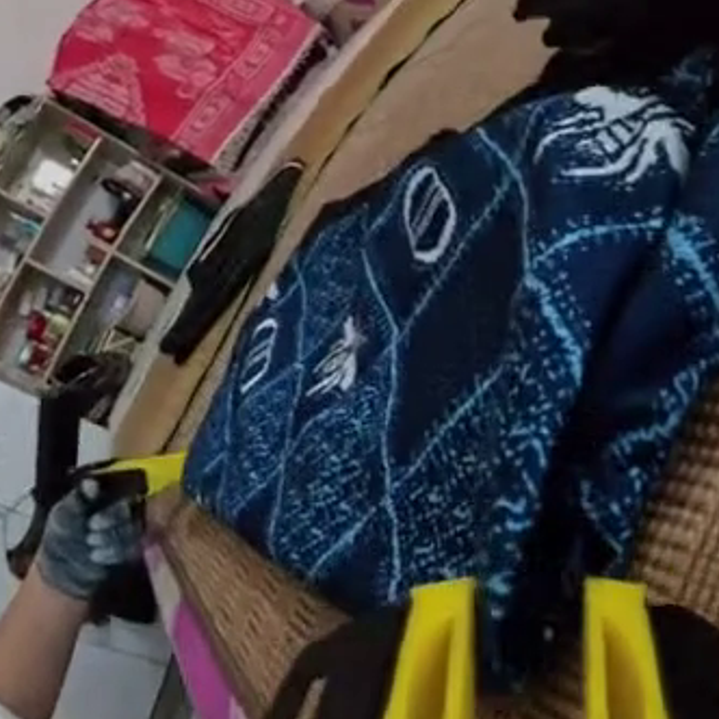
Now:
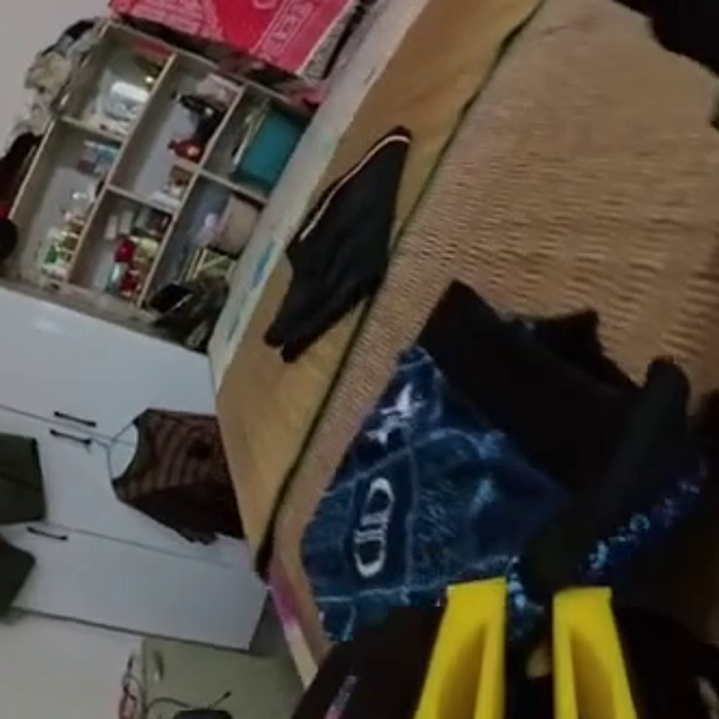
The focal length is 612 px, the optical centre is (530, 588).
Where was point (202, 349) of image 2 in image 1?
[103, 421]
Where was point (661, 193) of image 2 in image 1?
[492, 96]
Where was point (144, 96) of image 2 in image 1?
[68, 176]
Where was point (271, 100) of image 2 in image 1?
[185, 190]
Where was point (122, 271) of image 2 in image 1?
[32, 348]
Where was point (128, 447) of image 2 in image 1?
[25, 518]
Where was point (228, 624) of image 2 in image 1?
[119, 710]
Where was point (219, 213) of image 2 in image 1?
[128, 295]
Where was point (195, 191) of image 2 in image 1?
[108, 271]
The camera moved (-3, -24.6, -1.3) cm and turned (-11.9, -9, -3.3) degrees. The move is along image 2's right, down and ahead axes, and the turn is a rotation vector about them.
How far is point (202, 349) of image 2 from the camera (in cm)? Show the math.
Match in image 1: (103, 421)
Lens distortion: too large to triangulate
Estimated depth ≈ 212.9 cm
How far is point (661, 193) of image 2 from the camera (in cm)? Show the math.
Match in image 1: (492, 96)
Lens distortion: too large to triangulate
Estimated depth ≈ 34.2 cm
